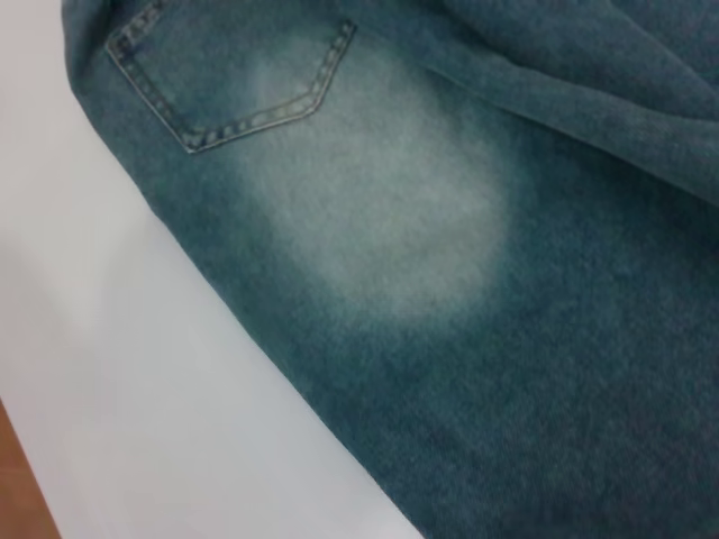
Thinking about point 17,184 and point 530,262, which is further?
point 17,184

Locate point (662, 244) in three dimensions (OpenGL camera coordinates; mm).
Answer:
(96, 9, -222)

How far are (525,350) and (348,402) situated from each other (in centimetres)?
6.7

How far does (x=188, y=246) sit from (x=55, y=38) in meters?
0.197

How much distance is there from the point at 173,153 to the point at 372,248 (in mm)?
121

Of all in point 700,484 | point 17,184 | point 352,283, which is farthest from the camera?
point 17,184

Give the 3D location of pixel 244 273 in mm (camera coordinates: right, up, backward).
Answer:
(-52, -1, -289)

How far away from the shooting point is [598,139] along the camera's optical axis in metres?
0.211

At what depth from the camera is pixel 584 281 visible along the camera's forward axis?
229 mm

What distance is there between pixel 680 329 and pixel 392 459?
10.3 cm

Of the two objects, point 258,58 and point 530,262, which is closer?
point 530,262

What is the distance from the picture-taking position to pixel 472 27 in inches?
10.27

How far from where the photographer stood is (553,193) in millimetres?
244

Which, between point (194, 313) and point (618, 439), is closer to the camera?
point (618, 439)

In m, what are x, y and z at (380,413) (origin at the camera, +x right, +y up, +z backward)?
(0.005, -0.051, -0.243)

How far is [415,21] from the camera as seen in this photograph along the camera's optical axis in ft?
0.898

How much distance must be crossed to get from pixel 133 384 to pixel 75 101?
17.7cm

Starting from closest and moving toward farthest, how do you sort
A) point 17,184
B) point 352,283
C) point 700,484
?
point 700,484 → point 352,283 → point 17,184

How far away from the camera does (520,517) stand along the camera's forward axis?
21.2 cm

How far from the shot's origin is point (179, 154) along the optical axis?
32.6 cm

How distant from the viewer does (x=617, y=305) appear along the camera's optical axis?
22.2 centimetres

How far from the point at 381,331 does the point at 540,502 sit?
3.17 inches

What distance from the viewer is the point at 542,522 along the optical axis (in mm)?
209
